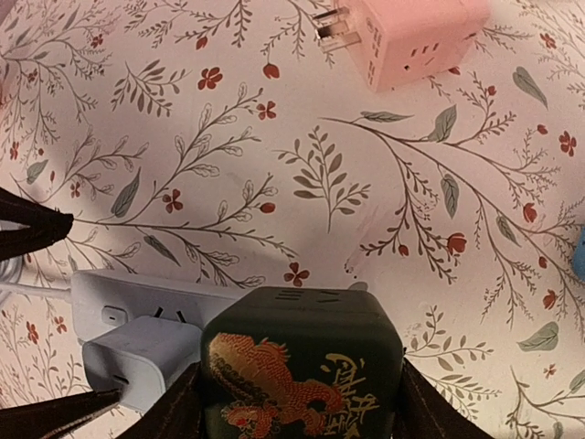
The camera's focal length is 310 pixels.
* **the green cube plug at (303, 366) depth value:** 7.3 centimetres
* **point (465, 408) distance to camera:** 14.3 centimetres
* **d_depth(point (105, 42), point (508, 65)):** 4.1 centimetres
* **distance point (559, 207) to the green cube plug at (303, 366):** 18.1 centimetres
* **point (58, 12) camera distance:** 21.1 centimetres
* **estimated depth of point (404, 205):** 15.7 centimetres
